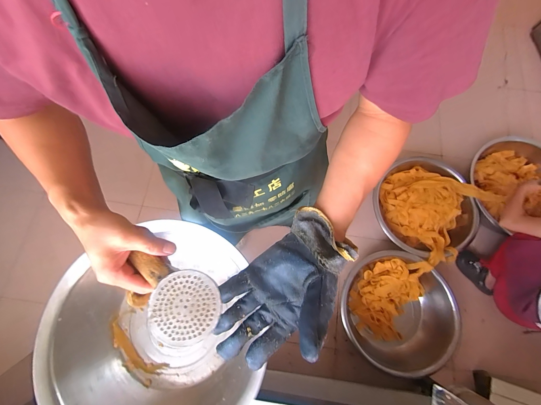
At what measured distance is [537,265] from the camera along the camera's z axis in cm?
102.4

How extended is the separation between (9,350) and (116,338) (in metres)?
1.029

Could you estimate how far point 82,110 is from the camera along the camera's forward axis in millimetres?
267

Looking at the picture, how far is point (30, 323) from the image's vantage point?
1237mm

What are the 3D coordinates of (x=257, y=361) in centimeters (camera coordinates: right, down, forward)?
(-1.7, 20.8, 32.0)

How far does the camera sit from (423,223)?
1.235 m

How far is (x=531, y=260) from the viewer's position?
1031 mm

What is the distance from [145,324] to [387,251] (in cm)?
112.2

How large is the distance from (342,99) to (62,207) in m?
0.361

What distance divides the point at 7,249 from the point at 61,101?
5.649 ft

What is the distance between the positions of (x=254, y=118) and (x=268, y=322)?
26.4 cm

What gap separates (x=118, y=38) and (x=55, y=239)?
1853mm

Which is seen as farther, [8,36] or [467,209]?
[467,209]

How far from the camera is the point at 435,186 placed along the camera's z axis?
4.227 feet

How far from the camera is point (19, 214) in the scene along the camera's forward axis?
1486mm

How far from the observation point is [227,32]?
178mm

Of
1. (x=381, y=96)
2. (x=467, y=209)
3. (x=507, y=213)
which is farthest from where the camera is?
(x=467, y=209)

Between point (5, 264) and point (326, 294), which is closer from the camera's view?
point (326, 294)

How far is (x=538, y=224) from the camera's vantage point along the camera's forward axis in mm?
1025

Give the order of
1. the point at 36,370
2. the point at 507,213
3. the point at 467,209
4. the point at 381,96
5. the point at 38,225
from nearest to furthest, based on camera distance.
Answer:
the point at 381,96
the point at 36,370
the point at 507,213
the point at 467,209
the point at 38,225

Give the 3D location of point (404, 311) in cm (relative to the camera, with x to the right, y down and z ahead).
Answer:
(68.3, 55.7, 124.7)

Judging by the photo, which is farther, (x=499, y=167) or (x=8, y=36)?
(x=499, y=167)

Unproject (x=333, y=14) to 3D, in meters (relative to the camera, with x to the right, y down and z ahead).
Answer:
(0.046, -0.137, 0.178)
